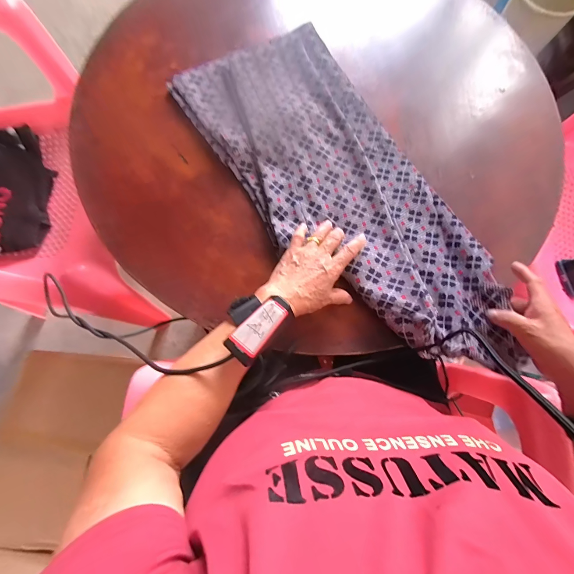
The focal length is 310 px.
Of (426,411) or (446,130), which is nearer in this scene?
(426,411)

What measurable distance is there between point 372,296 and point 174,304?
0.268m

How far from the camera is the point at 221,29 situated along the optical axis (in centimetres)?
55.3

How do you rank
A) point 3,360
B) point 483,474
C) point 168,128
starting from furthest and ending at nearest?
point 3,360 → point 168,128 → point 483,474

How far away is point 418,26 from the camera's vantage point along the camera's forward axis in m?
0.569

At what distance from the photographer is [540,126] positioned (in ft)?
1.634

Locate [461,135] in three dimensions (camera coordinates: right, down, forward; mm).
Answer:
(290, -252, 509)

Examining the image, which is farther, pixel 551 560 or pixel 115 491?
pixel 115 491

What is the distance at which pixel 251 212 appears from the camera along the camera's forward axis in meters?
0.461

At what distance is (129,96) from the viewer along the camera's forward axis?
0.490 m

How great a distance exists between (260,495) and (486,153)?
57.7 centimetres

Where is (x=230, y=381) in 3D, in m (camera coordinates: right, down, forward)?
(-0.057, 0.096, 0.311)

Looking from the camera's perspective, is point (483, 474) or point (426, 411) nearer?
point (483, 474)

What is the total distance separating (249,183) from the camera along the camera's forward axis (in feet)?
1.529

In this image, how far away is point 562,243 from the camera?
63.6 cm

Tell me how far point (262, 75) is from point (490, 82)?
0.397m

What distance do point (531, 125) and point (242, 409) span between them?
24.43 inches

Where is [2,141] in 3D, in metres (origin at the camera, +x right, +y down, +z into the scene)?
(-0.568, -0.291, 0.613)

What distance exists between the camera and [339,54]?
55.0cm

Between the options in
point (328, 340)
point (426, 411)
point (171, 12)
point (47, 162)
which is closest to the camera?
point (426, 411)

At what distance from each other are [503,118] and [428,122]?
0.117 m

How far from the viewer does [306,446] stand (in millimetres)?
216

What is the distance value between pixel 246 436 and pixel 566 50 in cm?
151.3
